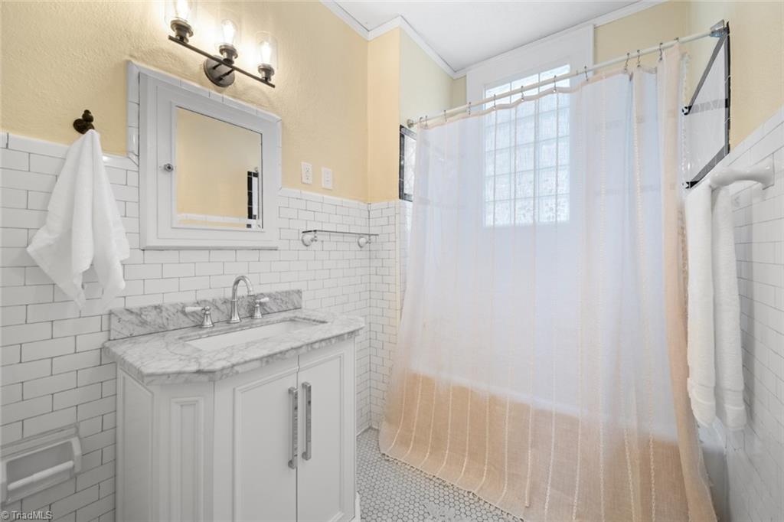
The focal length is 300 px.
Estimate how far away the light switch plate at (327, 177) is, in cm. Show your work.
Endpoints: (327, 167), (327, 189)
Real size ~ 12.5 cm
Apparent size = 189 - 167 = 22 px
Depth = focal length * real size / apparent size = 300 * 12.5 / 22 = 170.5 cm
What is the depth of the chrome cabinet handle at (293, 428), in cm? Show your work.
Endpoints: (293, 386), (293, 469)
Real size ~ 27.0 cm
Apparent size = 469 - 386 = 83 px
Depth = focal length * real size / apparent size = 300 * 27.0 / 83 = 97.6 cm
